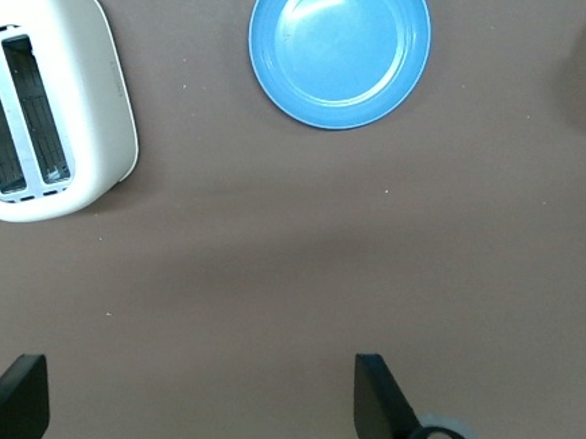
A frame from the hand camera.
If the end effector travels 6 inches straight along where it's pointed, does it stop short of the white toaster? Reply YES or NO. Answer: YES
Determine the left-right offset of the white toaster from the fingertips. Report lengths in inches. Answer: left: 7.3
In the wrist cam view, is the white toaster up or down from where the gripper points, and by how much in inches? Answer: up: 5.1
